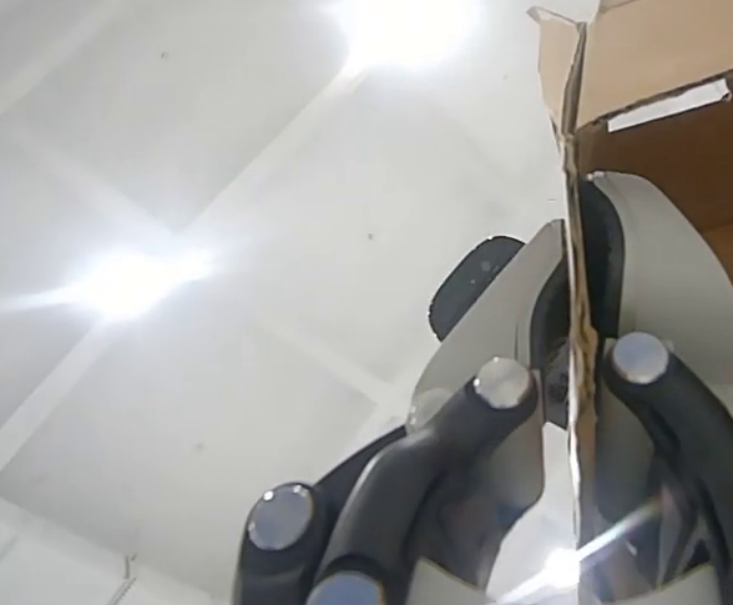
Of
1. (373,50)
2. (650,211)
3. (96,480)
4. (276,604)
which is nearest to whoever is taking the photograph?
(276,604)

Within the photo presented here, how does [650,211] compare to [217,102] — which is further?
[217,102]

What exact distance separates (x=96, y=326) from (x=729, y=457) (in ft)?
14.867

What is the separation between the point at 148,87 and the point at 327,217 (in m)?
1.294

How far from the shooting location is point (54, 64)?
383.7 cm

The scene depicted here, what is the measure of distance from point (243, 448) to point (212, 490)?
0.392m

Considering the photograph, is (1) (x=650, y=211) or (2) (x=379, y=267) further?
(2) (x=379, y=267)

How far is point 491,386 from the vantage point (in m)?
0.084

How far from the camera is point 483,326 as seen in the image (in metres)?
0.099

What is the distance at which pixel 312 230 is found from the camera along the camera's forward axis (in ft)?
13.284

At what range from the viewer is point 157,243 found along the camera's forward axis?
13.591 ft

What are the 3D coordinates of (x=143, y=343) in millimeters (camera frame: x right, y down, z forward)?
(-1374, 245, 4465)

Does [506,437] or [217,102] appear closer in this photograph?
[506,437]

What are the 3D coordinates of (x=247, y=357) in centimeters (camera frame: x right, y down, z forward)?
(-72.7, 34.9, 444.9)

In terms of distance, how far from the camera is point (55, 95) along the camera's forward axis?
153.40 inches

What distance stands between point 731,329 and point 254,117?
405.1 cm

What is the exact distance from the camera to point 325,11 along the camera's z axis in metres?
3.739

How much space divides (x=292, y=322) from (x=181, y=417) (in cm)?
103.0

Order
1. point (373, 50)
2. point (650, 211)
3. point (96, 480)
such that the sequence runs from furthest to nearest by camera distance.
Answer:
point (96, 480)
point (373, 50)
point (650, 211)

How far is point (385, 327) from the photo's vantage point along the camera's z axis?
4179mm

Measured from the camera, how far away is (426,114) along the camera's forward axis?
3.861 meters

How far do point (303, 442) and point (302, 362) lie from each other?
1.921 ft

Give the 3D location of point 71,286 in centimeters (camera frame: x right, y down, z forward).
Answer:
(-172.1, -11.7, 420.5)
